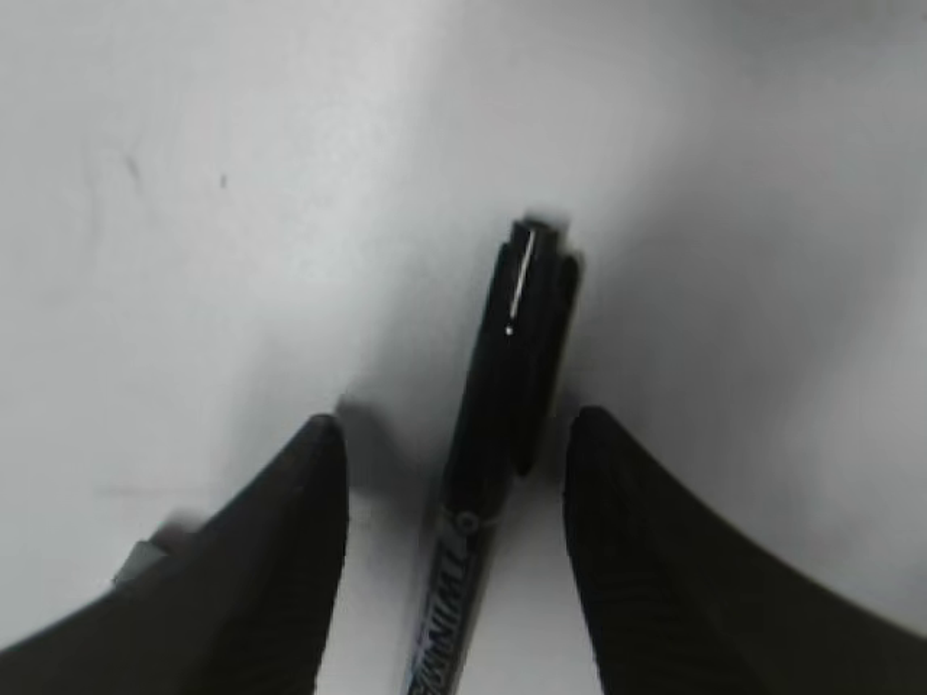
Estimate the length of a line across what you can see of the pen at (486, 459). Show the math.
Actual size ≈ 1.3 cm
Opposite edges: (449, 450), (528, 470)
Size in pixels = sqrt((528 - 449)^2 + (470 - 450)^2) = 81 px
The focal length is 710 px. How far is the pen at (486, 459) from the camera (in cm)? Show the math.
Distance = focal length * actual size / size in pixels = 710 * 1.3 / 81 = 11.4 cm
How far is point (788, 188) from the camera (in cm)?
10.4
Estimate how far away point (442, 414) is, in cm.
12.0
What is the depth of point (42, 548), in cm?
13.0
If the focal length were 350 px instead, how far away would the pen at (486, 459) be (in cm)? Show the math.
Distance = focal length * actual size / size in pixels = 350 * 1.3 / 81 = 5.6 cm
